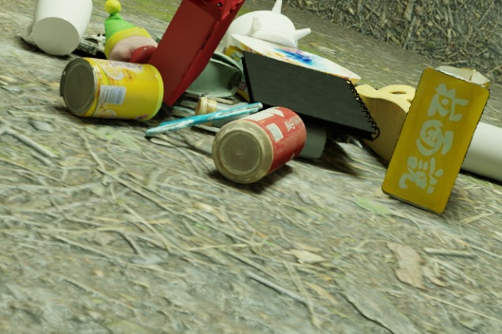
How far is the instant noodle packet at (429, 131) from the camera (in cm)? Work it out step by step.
Edges: (462, 68), (409, 203)
Real size ~ 18.6 cm
Apparent size = sqrt((462 - 409)**2 + (203 - 68)**2) = 145 px
Focal length ~ 870 px
Distance = focal length * real size / apparent size = 870 * 18.6 / 145 = 111.6 cm
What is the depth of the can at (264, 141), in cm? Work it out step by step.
Edges: (215, 168), (304, 123)
Real size ~ 11.0 cm
Apparent size = sqrt((304 - 215)**2 + (168 - 123)**2) = 100 px
Distance = focal length * real size / apparent size = 870 * 11.0 / 100 = 95.7 cm
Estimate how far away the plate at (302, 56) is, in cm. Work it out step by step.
Edges: (232, 39), (359, 76)
Real size ~ 21.2 cm
Apparent size = sqrt((359 - 232)**2 + (76 - 39)**2) = 132 px
Distance = focal length * real size / apparent size = 870 * 21.2 / 132 = 139.7 cm
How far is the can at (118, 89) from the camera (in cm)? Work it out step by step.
Edges: (59, 85), (163, 93)
Real size ~ 11.9 cm
Apparent size = sqrt((163 - 59)**2 + (93 - 85)**2) = 104 px
Distance = focal length * real size / apparent size = 870 * 11.9 / 104 = 99.5 cm
